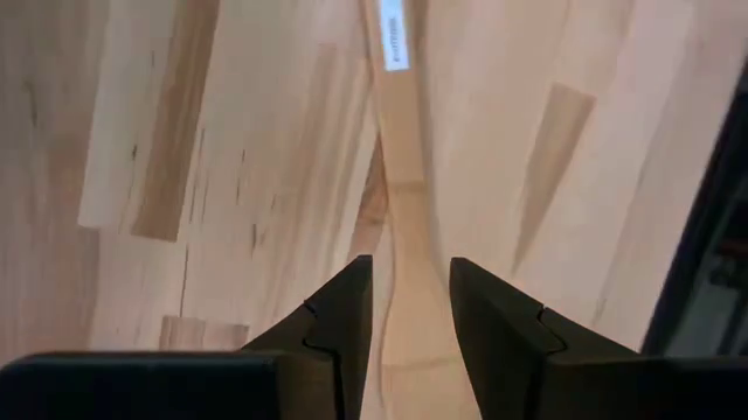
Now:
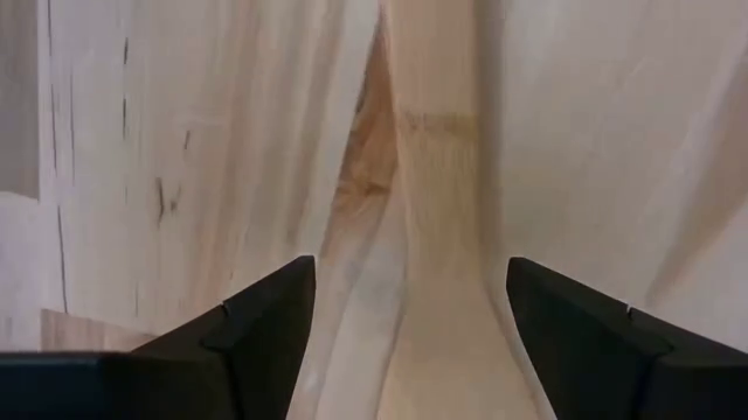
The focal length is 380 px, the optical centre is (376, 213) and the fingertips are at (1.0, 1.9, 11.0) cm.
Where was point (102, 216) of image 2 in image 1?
[215, 249]
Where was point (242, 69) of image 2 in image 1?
[307, 163]
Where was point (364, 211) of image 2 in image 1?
[370, 234]
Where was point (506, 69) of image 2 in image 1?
[437, 161]
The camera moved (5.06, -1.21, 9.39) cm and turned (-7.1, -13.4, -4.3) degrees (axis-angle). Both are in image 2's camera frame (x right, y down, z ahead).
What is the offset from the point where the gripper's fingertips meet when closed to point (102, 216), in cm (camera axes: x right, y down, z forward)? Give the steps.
In image 1: (215, 249)
Lens distortion: small
Corrected for the turn = (215, 249) rotated by (7.1, 13.4, 4.3) degrees = (312, 193)
Shift in x = 312 - 102 = 210 px
Pixels from centre = 312 - 376 = -64 px
Depth = (focal length · move right - pixels from centre · move ahead) / shift = (380 · 5.06 - (-64) · 9.39) / 210 = (1922.8 - (-600.96)) / 210 = 2523.76 / 210 = 12.0 cm
Right of the camera = (x - centre x) · depth / focal length = (102 - 376) · 12.0 / 380 = -8.7 cm
Down from the camera = (y - centre y) · depth / focal length = (216 - 213) · 12.0 / 380 = 0.1 cm
From the fingertips = (right, down, depth) - fingertips = (-8.7, 0.1, 12.0) - (1.0, 1.9, 11.0) = (-9.7, -1.8, 1.0) cm
If I closed now, would that point be between the fingertips? no
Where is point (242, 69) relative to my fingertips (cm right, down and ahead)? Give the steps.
In image 1: (307, 163)
Lens distortion: small
Corrected for the turn = (307, 163) rotated by (7.1, 13.4, 4.3) degrees = (402, 113)
Shift in x = 402 - 242 = 160 px
Pixels from centre = 402 - 376 = 26 px
Depth = (focal length · move right - pixels from centre · move ahead) / shift = (380 · 5.06 - 26 · 9.39) / 160 = (1922.8 - 244.14) / 160 = 1678.66 / 160 = 10.5 cm
Right of the camera = (x - centre x) · depth / focal length = (242 - 376) · 10.5 / 380 = -3.7 cm
Down from the camera = (y - centre y) · depth / focal length = (69 - 213) · 10.5 / 380 = -4.0 cm
From the fingertips = (right, down, depth) - fingertips = (-3.7, -4.0, 10.5) - (1.0, 1.9, 11.0) = (-4.7, -5.9, -0.5) cm
If I closed now, would that point be between the fingertips? no
